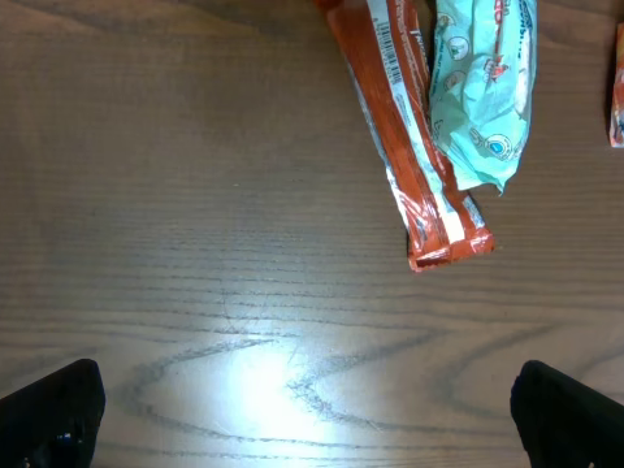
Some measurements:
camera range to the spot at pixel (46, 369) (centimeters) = 25.3
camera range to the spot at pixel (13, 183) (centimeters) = 23.0
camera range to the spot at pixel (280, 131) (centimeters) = 24.4
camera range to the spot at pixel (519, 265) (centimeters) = 28.1
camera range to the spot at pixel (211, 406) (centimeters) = 27.3
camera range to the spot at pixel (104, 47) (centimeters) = 22.3
